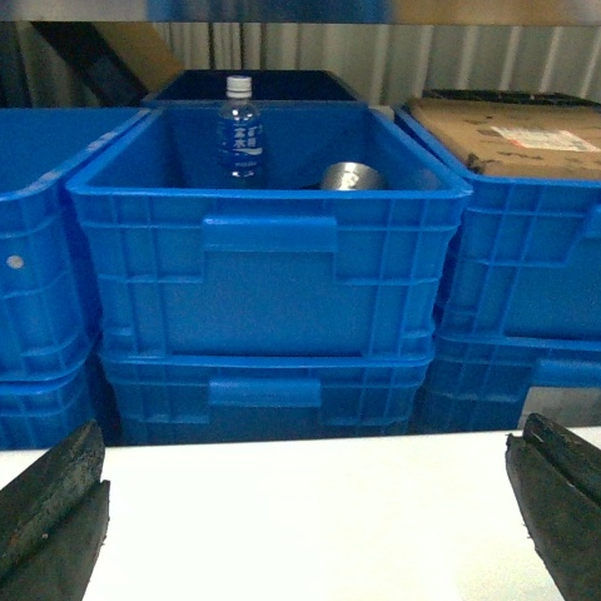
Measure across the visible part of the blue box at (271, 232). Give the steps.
Physical size: about 28.9 cm
Opposite edges: (85, 231), (453, 233)
Apparent size = sqrt((453 - 85)^2 + (233 - 231)^2) = 368 px
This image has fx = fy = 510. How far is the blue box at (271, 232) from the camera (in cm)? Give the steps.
Distance from the camera = focal length * physical size / apparent size = 510 * 28.9 / 368 = 40.1 cm
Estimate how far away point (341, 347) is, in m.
0.453
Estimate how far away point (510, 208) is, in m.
0.425
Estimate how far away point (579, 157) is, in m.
0.529
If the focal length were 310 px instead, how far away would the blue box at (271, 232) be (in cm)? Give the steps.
Distance from the camera = focal length * physical size / apparent size = 310 * 28.9 / 368 = 24.3 cm
